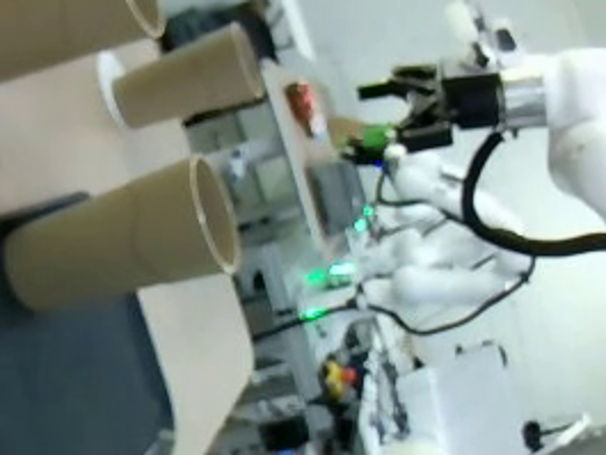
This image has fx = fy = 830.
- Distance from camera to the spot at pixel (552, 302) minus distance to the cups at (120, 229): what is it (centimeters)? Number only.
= 416
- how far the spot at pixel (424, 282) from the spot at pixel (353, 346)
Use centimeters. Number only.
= 36
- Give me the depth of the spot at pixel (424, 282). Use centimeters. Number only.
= 261
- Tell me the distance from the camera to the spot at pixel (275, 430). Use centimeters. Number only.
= 274
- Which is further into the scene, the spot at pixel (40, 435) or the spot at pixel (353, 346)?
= spot at pixel (353, 346)
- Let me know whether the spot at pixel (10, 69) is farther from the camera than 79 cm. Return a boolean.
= false
